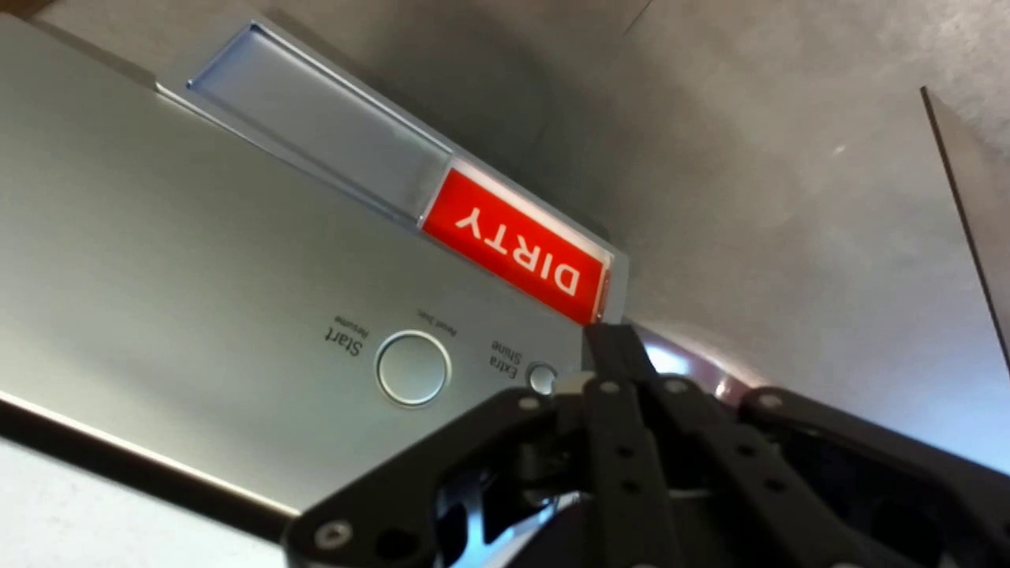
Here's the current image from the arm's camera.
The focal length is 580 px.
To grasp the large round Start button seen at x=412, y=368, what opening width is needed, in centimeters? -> about 2.2 cm
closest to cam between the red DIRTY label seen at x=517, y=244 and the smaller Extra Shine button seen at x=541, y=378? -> the smaller Extra Shine button
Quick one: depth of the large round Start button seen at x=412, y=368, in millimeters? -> about 174 mm
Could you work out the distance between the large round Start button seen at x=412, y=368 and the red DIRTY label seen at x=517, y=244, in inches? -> about 2.8 in
